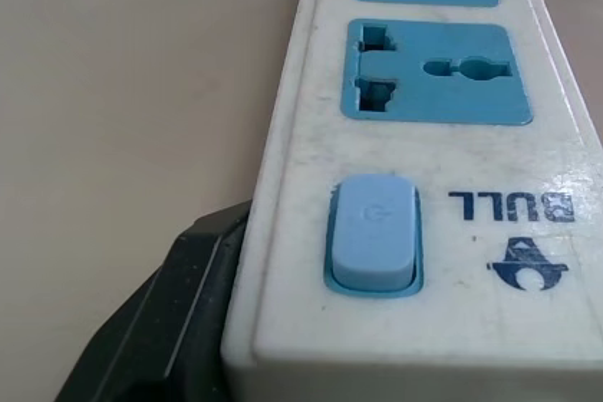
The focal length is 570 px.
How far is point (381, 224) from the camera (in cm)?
7.4
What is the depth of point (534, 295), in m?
0.072
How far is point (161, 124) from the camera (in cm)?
13.6
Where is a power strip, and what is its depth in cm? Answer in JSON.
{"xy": [447, 302], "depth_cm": 7.1}
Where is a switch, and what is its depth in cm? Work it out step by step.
Position in the image: (376, 224)
Edge pixels: (333, 231), (417, 235)
Apparent size = √((417 − 333)² + (235 − 231)²) = 84 px
True size ≈ 1.1 cm
Distance from the camera = focal length × true size / apparent size = 570 × 1.1 / 84 = 7.5 cm
